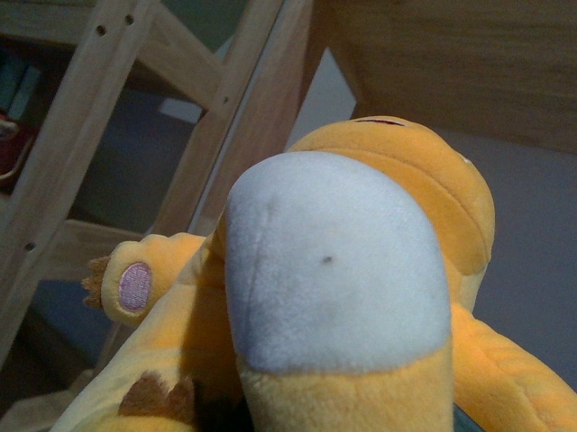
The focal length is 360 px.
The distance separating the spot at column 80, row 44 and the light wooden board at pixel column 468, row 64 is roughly eighteen inches.
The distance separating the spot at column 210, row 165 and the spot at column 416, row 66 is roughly seventeen inches.
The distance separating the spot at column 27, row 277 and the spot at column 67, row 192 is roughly five inches.
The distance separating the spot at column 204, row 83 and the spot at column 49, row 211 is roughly thirteen inches.
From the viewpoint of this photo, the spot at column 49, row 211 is nineteen inches away.
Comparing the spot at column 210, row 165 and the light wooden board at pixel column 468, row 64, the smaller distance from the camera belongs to the light wooden board at pixel column 468, row 64.
